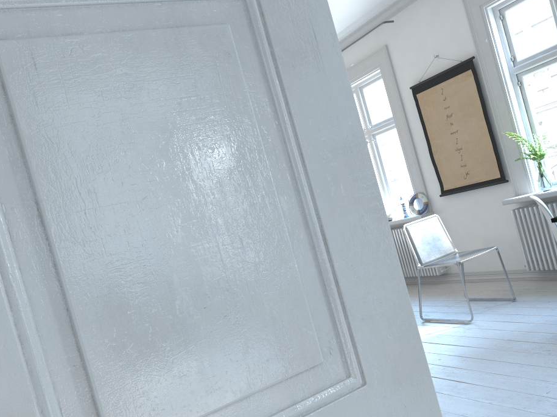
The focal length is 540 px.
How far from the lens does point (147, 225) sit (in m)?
0.66

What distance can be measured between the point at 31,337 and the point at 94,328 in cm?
7

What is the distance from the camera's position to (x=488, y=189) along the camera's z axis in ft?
16.3

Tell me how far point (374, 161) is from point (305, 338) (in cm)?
574

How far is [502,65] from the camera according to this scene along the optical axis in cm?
459

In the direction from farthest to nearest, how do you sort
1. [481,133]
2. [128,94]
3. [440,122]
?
1. [440,122]
2. [481,133]
3. [128,94]

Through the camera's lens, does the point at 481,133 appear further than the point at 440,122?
No

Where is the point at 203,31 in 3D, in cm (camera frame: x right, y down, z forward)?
(-10, -24, 74)

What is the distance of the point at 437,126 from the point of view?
5.26 metres

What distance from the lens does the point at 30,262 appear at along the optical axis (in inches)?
23.5

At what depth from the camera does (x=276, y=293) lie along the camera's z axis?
732 mm

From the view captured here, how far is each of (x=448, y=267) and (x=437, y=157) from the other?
115 cm

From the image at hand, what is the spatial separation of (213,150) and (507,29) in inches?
180

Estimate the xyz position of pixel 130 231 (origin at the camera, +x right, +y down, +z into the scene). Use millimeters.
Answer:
(-179, 28, 648)

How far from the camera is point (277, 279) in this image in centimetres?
74

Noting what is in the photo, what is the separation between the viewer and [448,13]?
4.92 metres

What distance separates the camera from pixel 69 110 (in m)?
0.63

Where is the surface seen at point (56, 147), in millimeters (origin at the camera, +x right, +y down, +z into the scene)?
(-255, -70, 621)

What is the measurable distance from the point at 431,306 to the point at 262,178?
4.36 metres

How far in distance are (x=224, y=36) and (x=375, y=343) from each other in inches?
19.3

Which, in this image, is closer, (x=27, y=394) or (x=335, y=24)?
(x=27, y=394)

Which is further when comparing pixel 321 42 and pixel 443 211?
pixel 443 211

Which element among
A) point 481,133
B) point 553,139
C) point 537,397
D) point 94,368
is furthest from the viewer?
point 481,133
